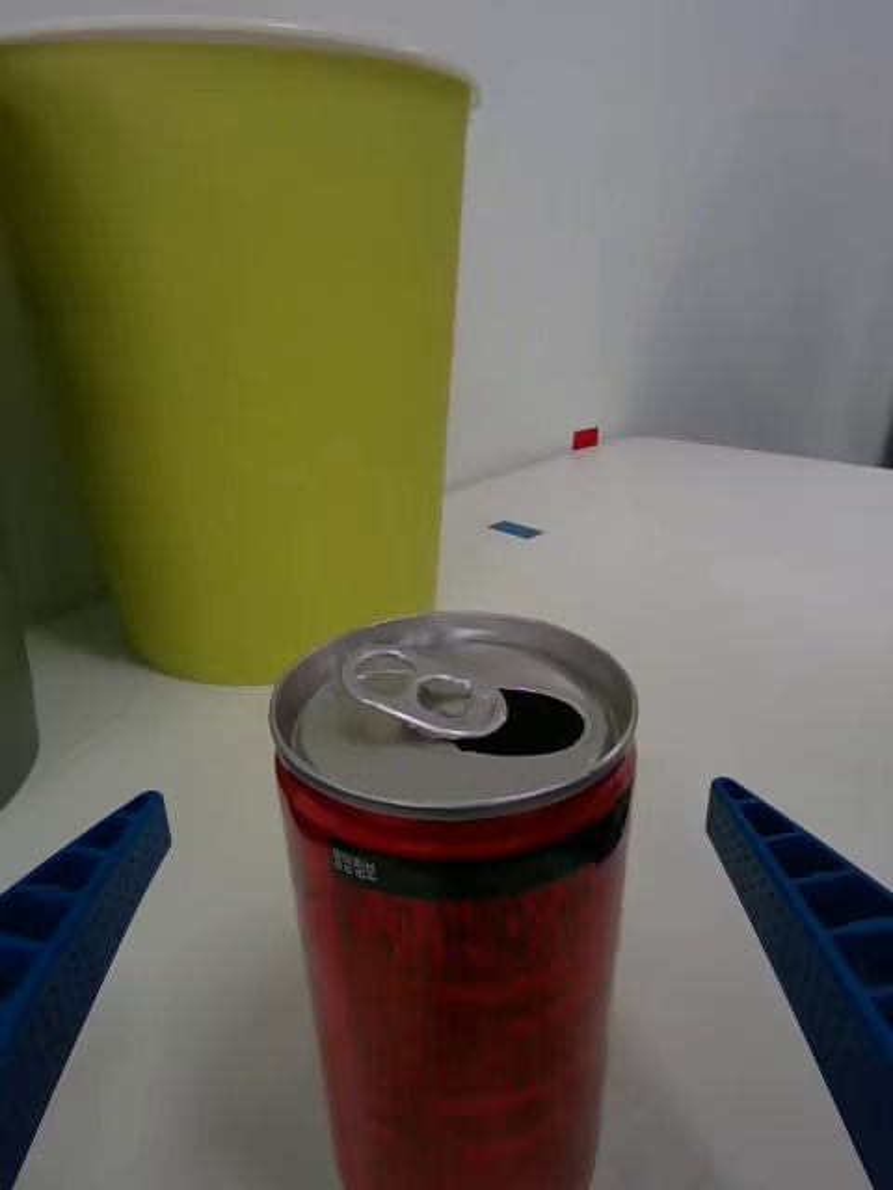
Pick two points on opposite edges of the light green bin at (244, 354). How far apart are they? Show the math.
Actual span ≈ 23.2 cm
Opposite edges: (190, 679), (240, 42)
Span in the image = √((240 - 190)² + (679 - 42)²) = 639 px
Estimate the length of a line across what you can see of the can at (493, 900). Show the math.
Actual span ≈ 4.7 cm
Opposite edges: (296, 900), (620, 900)
Span in the image = 620 - 296 = 324 px
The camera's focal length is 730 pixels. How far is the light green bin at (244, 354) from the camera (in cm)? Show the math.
Distance = focal length · actual span / span in the image = 730 · 23.2 / 639 = 26.5 cm
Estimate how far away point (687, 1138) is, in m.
0.145
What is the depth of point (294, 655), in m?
0.312
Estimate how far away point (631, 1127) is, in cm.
14.7
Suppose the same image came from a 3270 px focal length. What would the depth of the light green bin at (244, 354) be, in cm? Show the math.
Distance = focal length · actual span / span in the image = 3270 · 23.2 / 639 = 118.7 cm
